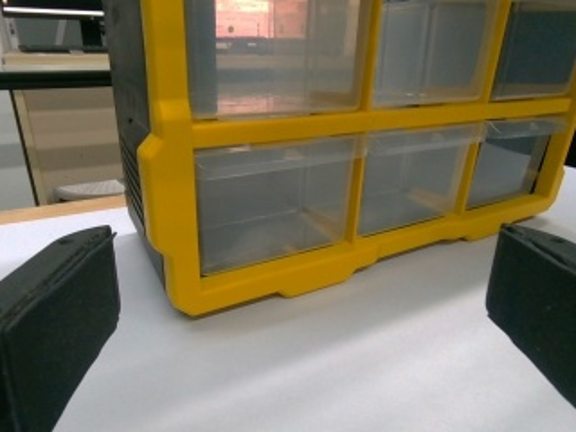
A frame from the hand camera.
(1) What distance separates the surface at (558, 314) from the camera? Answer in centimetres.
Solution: 8.0 centimetres
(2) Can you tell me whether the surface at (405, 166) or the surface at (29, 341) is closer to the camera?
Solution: the surface at (29, 341)
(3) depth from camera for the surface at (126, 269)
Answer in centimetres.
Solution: 29.1 centimetres
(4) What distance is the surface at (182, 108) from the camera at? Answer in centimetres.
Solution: 18.5 centimetres
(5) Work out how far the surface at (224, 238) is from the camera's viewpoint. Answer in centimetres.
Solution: 24.1 centimetres
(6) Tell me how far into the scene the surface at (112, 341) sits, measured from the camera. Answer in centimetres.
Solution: 21.9 centimetres
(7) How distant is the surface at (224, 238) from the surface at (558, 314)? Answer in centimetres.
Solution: 18.6 centimetres
